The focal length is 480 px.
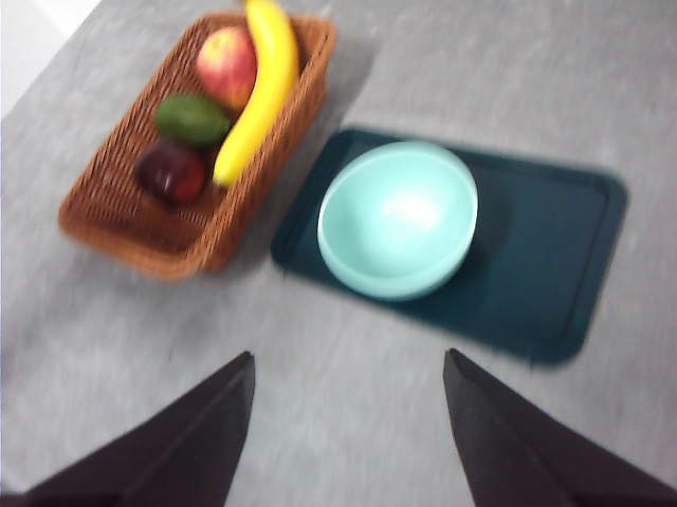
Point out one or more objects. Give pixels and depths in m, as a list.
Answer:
- plum [175, 172]: 0.457 m
- wicker basket [111, 217]: 0.497 m
- banana [259, 89]: 0.471 m
- red-and-yellow apple [227, 66]: 0.479 m
- dark green fruit [193, 118]: 0.475 m

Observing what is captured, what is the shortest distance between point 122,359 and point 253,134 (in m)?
0.242

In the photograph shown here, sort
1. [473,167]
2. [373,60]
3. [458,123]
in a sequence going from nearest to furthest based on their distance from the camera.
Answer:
[473,167], [458,123], [373,60]

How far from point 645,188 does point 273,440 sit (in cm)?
34.4

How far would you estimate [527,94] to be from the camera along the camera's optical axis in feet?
1.441

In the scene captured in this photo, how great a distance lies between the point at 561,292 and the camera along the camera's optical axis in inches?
13.71

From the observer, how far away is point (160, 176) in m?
0.455

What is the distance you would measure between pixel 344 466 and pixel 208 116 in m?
0.348

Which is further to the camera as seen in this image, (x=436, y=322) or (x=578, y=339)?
(x=436, y=322)

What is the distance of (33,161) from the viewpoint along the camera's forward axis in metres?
0.627

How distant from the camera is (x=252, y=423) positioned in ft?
1.236

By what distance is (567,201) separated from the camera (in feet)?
1.242

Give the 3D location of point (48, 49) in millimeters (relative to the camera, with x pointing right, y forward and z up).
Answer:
(-460, 736, 314)

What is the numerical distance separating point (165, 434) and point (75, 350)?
0.450 metres

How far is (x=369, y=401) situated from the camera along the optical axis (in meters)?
0.357

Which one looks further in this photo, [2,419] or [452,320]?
[2,419]

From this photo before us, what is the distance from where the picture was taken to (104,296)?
19.05 inches

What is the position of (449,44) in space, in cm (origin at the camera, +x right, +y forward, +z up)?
(10.6, 49.7, 21.5)
